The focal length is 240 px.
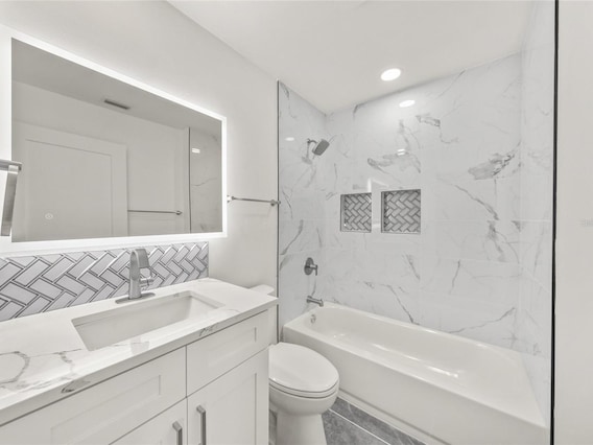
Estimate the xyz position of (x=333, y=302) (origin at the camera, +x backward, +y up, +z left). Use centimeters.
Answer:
(-251, -81, -37)

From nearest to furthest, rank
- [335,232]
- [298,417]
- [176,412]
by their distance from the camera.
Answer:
[176,412], [298,417], [335,232]

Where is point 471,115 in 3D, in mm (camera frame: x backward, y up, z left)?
(-1841, 776, -1257)

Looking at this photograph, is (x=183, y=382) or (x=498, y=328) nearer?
(x=183, y=382)

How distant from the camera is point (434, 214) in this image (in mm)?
1982

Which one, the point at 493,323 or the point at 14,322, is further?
the point at 493,323

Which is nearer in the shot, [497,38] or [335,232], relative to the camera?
[497,38]

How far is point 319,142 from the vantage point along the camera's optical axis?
7.39ft

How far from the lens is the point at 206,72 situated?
1380 mm

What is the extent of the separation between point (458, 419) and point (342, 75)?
88.7 inches

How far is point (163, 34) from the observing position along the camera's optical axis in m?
1.18

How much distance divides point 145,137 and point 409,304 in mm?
2198

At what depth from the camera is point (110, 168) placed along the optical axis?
39.1 inches

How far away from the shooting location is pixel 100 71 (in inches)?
37.8

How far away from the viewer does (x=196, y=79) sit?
52.4 inches

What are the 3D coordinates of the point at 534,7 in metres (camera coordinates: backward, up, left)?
(-1.31, 1.09, -1.20)

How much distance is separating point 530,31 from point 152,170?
214 centimetres

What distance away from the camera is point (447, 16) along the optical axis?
1350mm

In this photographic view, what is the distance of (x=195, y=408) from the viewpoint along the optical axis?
2.50 feet

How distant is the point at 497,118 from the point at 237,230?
1929 millimetres

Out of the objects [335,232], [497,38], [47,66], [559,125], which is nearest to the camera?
[47,66]

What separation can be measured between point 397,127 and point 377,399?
202 cm

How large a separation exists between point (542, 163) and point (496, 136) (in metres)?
0.63
